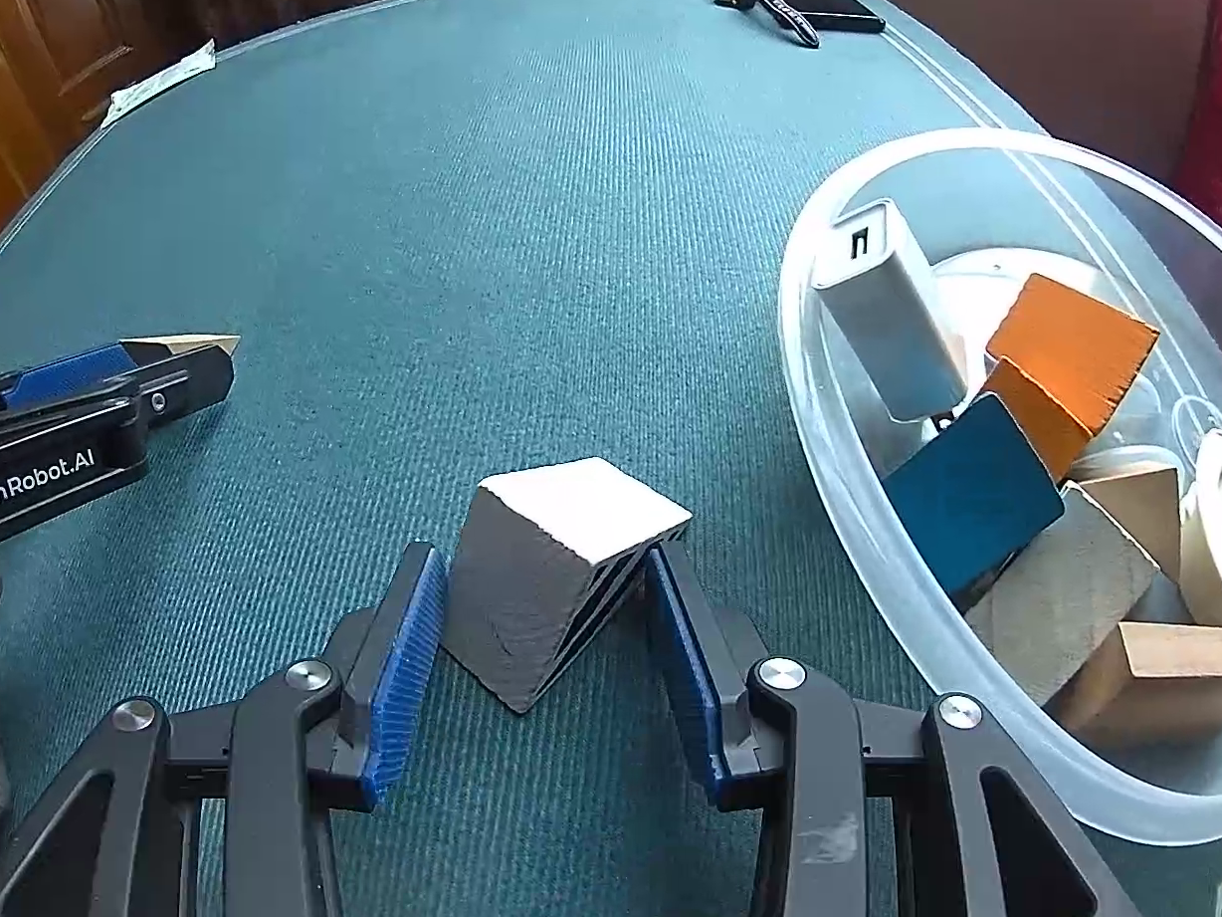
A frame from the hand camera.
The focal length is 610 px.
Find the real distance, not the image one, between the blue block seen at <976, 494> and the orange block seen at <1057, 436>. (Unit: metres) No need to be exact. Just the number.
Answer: 0.03
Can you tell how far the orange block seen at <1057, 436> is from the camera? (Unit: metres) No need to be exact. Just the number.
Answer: 0.10
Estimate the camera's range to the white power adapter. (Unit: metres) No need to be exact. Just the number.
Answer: 0.11
